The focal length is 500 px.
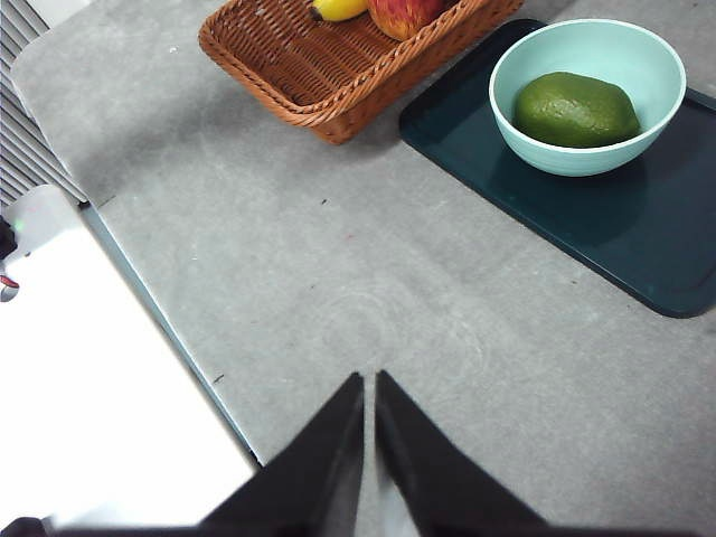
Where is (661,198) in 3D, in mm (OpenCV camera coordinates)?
(198, -46, 342)

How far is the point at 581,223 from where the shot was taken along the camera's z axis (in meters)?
0.346

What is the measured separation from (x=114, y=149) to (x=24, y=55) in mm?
269

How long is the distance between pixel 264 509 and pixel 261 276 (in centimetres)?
32.9

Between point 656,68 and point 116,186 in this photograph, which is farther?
point 116,186

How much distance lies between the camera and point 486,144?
39.7cm

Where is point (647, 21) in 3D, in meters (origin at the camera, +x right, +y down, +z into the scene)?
(0.236, -0.207, 0.426)

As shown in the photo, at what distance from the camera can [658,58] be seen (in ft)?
1.096

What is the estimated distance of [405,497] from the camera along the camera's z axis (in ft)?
0.257

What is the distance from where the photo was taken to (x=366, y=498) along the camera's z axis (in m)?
0.298

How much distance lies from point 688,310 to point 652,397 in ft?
0.188

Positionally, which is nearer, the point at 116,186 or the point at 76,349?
the point at 76,349

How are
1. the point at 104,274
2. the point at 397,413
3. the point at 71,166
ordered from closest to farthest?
the point at 397,413 → the point at 104,274 → the point at 71,166

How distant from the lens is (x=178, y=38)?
57.1cm

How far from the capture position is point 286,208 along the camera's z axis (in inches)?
16.43

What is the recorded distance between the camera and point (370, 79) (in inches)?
14.80

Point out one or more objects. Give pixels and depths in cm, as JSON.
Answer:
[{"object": "dark-green avocado", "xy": [576, 109], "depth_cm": 33.1}, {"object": "dark tray", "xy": [625, 234], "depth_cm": 33.4}, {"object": "teal bowl", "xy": [661, 62], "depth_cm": 33.2}]

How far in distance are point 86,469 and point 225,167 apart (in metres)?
0.262
